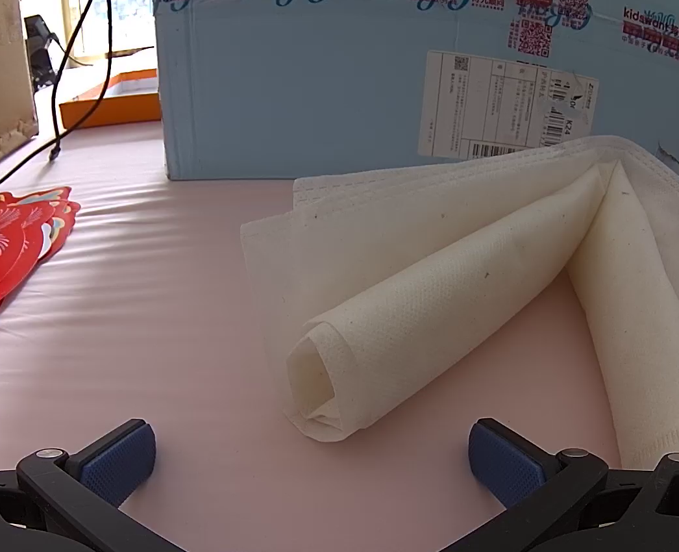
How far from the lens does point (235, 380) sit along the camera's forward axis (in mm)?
173

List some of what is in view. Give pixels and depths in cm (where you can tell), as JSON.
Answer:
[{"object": "black cable", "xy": [86, 21]}, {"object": "cream-white non-woven fabric shopping bag", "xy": [508, 275], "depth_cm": 16.2}, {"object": "pale pink tabletop", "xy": [158, 326], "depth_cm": 19.6}]

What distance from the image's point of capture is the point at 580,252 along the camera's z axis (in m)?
0.201

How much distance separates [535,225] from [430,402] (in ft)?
0.251

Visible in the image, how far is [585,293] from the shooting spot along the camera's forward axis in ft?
0.638

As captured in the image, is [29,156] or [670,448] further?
[29,156]

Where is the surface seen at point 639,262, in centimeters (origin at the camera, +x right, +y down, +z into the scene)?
(11.3, -0.7, 15.7)

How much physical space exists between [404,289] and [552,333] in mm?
102

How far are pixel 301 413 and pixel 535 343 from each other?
0.111 meters

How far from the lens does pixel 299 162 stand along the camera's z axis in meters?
0.325

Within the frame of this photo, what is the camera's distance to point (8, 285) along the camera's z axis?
21.0cm

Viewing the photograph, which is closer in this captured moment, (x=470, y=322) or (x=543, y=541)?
(x=543, y=541)

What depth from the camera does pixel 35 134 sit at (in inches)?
18.10

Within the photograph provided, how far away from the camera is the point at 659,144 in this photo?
0.312m

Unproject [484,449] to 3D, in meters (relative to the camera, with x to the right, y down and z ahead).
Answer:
(0.042, 0.049, 0.128)

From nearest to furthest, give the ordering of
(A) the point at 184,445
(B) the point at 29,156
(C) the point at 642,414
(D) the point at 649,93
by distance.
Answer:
(C) the point at 642,414 → (A) the point at 184,445 → (D) the point at 649,93 → (B) the point at 29,156

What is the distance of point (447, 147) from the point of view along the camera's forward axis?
1.053 ft

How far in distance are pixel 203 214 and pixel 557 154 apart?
0.200m
